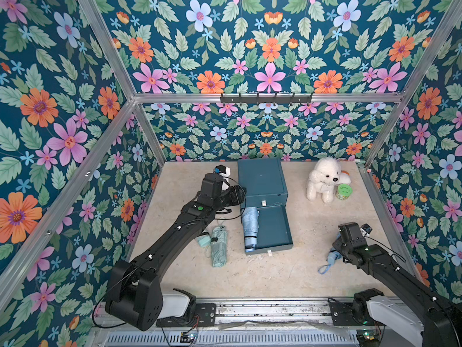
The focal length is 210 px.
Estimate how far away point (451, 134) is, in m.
0.74
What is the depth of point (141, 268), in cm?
43.0
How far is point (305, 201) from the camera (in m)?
1.06
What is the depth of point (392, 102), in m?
0.95
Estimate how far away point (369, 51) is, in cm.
81.8
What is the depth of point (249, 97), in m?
0.93
